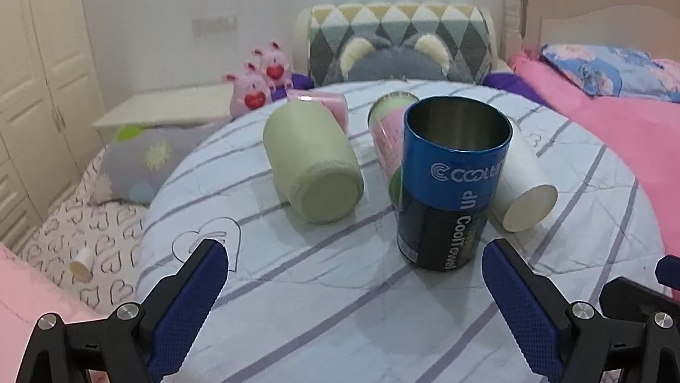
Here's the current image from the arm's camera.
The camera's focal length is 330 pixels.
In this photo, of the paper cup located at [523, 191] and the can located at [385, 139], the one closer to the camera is the paper cup.
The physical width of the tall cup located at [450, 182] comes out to 6 cm.
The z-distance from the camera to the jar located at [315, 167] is 25 cm.
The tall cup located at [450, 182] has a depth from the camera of 17 cm.
